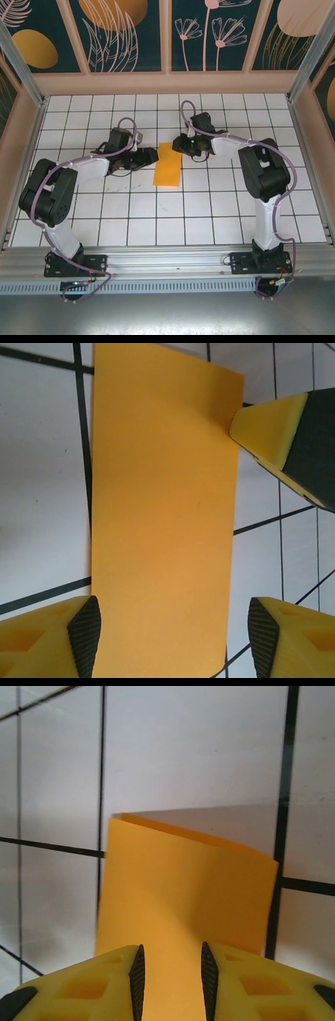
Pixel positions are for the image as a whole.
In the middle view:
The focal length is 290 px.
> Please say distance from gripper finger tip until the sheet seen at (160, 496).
8.5 cm.
